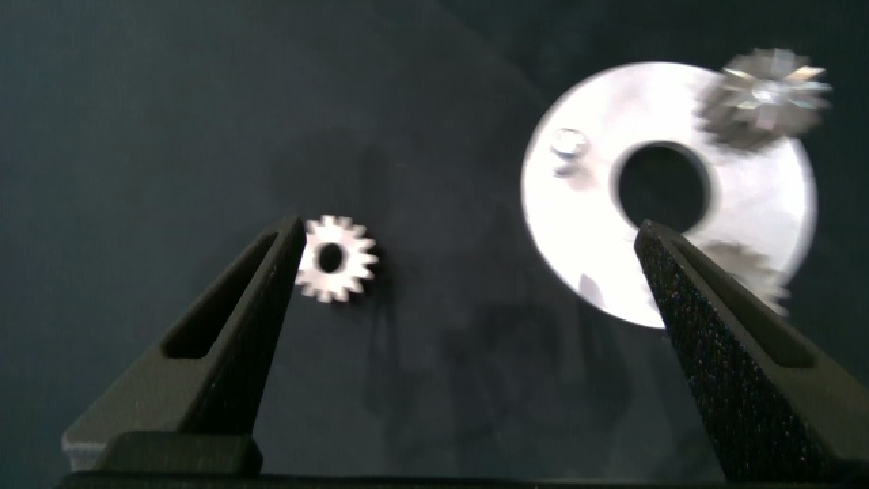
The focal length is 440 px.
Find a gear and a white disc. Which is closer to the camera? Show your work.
Gear: at (327, 285), depth ~ 20.8 cm
White disc: at (629, 107), depth ~ 23.0 cm
Comparison: 20.8 < 23.0
Closer: gear
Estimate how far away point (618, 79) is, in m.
0.23
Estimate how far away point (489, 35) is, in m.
0.25
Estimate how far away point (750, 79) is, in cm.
19.7
